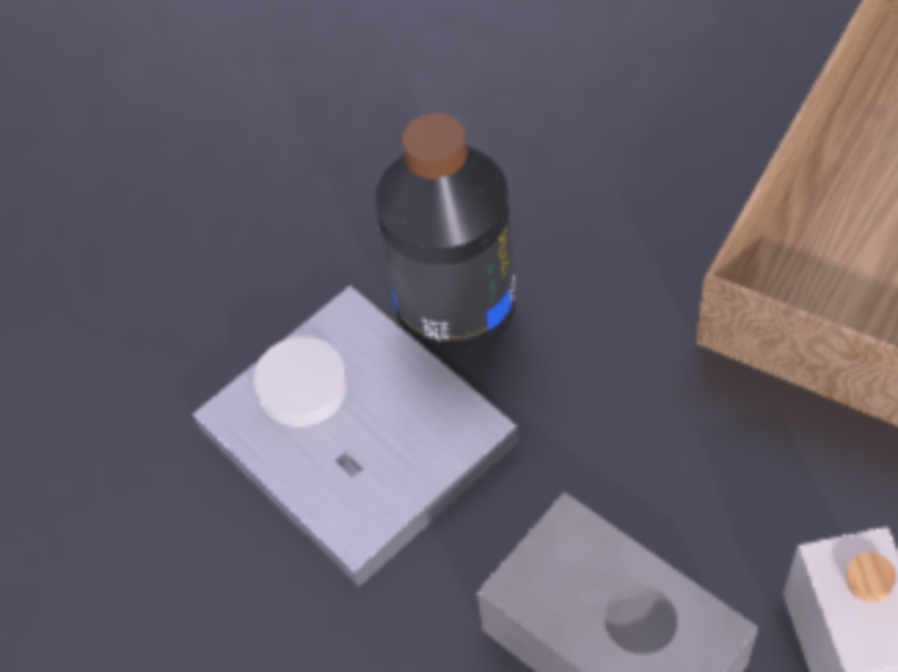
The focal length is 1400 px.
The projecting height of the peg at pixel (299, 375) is 1.2 cm.
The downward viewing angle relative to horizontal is 57 degrees.
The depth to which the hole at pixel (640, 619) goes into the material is 1.2 cm.
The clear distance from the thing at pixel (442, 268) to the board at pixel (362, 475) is 0.5 cm.
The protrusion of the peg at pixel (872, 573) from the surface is 0.7 cm.
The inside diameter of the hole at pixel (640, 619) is 3.3 cm.
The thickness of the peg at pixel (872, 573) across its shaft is 2.1 cm.
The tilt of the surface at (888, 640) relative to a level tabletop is 0 degrees.
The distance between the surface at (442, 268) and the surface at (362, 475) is 11.4 cm.
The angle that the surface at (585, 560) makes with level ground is 0 degrees.
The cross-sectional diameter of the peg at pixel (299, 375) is 4.8 cm.
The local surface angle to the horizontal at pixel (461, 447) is 1 degree.
